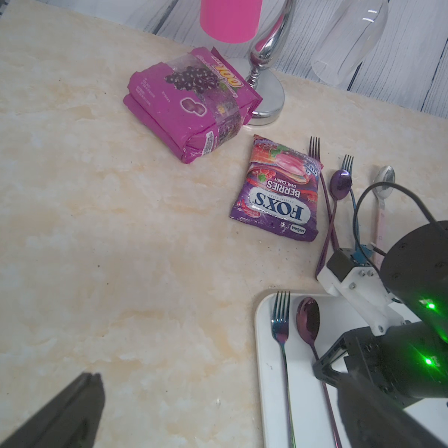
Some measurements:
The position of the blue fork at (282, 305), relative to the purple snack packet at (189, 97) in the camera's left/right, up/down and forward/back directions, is 11.8 centimeters to the right, 25.9 centimeters down and 2.5 centimeters back.
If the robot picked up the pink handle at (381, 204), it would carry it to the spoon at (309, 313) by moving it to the left in the frame.
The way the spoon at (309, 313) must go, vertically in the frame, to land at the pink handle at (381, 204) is up.
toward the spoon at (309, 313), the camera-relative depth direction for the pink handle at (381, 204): closer
